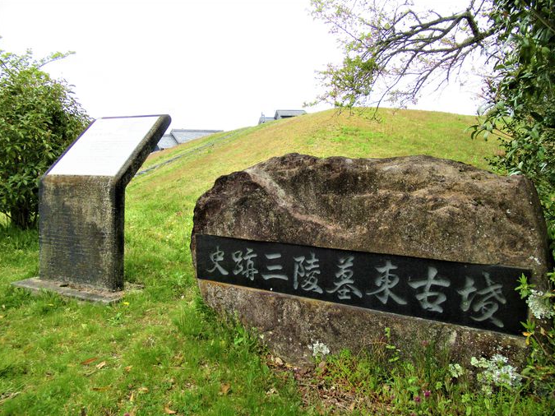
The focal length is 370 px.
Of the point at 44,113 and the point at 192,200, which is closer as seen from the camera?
the point at 44,113

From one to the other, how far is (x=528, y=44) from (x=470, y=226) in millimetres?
1421

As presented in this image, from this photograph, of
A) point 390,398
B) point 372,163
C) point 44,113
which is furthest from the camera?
point 44,113

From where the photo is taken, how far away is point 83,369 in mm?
3818

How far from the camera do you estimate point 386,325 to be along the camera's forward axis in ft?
11.2

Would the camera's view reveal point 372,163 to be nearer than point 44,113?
Yes

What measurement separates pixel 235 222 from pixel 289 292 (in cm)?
97

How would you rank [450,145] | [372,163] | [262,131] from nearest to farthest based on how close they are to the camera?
[372,163] < [450,145] < [262,131]

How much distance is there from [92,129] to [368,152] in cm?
1273

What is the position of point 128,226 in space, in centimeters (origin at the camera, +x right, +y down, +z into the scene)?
(-400, 50, 1000)

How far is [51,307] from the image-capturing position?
500cm

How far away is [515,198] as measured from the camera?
3006 millimetres

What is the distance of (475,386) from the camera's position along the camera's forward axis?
3104 mm

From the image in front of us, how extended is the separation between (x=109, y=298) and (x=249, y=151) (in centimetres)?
1660

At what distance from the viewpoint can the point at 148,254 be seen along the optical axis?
7099mm

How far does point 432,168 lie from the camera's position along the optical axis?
11.9ft

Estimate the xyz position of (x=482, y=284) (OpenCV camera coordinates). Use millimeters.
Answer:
(1685, 626, 3070)

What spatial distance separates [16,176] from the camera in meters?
7.48

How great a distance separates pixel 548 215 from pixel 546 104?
118 centimetres

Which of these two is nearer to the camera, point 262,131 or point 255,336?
point 255,336

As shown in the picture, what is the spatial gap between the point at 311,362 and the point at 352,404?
617 millimetres

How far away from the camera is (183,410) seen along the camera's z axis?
10.6 feet

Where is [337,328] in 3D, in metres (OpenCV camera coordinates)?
(0.58, 1.17, 3.61)
